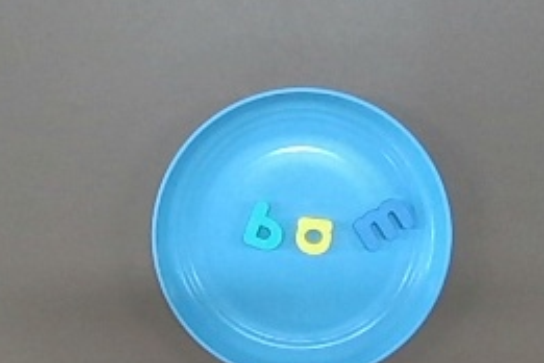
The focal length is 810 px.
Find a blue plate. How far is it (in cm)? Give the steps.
Pixel: (301, 220)
Opposite edges: (198, 340), (407, 130)
Apparent size = √((407 − 198)² + (340 − 130)²) = 296 px
Physical size ≈ 19.5 cm
Distance from the camera = focal length × physical size ÷ apparent size = 810 × 19.5 ÷ 296 = 53.4 cm
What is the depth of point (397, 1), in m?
0.53
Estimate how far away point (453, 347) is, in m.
0.56
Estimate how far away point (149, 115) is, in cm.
54.8
